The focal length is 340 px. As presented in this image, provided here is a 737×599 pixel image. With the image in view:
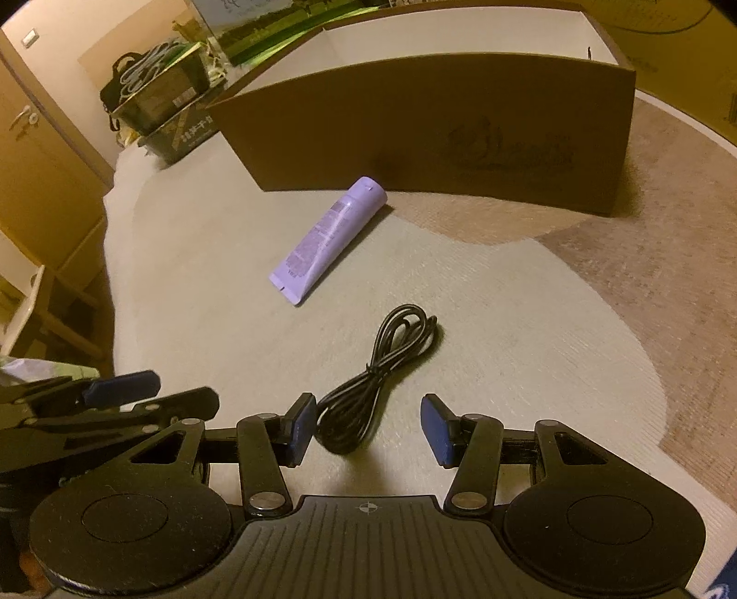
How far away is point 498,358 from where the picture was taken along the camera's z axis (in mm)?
184

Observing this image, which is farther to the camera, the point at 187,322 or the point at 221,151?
the point at 221,151

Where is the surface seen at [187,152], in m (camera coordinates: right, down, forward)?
(-0.335, -0.312, 0.527)

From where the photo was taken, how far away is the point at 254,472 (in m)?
0.067

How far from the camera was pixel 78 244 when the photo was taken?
1.321m

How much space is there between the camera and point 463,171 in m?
0.230

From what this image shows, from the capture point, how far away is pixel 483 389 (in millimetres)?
179

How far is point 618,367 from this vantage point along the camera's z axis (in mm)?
156

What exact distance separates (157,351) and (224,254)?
11.4 centimetres

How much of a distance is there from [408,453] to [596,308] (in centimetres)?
14.1

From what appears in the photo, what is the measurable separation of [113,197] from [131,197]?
0.461ft

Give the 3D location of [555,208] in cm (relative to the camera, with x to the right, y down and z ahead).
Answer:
(14.0, -8.2, 21.9)

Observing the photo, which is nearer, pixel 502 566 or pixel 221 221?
pixel 502 566

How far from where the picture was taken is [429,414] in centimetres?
12.2

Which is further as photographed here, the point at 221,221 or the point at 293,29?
the point at 293,29

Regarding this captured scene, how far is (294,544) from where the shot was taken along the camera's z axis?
4.6 centimetres

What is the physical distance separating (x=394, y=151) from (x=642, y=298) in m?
0.203
